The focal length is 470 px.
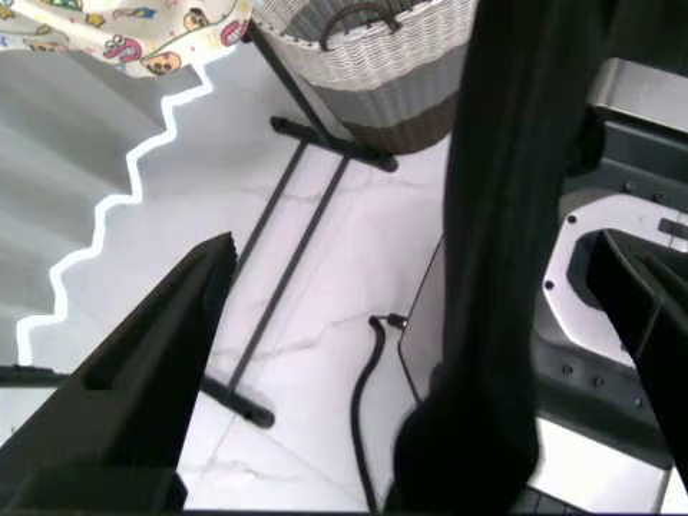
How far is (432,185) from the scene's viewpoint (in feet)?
3.88

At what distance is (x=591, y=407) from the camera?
35.1 cm

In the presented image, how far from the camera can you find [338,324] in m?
1.14

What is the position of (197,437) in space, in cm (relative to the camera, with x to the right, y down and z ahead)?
(-35.4, 44.0, 114.4)

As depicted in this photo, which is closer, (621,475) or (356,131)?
(621,475)

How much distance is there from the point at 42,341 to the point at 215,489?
68.5 centimetres

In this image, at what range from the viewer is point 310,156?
1.31 metres

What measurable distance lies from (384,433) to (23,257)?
1.08 m

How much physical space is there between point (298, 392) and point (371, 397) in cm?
18.1

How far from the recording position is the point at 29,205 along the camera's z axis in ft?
4.10

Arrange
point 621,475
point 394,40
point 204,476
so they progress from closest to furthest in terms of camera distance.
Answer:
point 621,475 < point 394,40 < point 204,476

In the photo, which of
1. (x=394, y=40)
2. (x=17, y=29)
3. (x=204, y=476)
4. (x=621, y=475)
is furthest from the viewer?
(x=204, y=476)

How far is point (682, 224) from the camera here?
362 mm

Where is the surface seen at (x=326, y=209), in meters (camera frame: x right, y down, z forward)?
(-0.043, -0.126, 1.248)

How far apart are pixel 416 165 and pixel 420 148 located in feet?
0.15

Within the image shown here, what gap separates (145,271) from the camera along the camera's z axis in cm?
134.3

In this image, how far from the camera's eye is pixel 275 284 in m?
1.22

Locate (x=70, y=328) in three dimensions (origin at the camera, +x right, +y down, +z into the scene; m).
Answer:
(-0.767, 0.202, 1.350)

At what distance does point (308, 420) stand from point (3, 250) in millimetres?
917

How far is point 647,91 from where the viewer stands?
0.40 metres

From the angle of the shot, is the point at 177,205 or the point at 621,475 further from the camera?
the point at 177,205

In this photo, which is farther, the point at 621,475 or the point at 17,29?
the point at 17,29

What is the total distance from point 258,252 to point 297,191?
0.656 feet
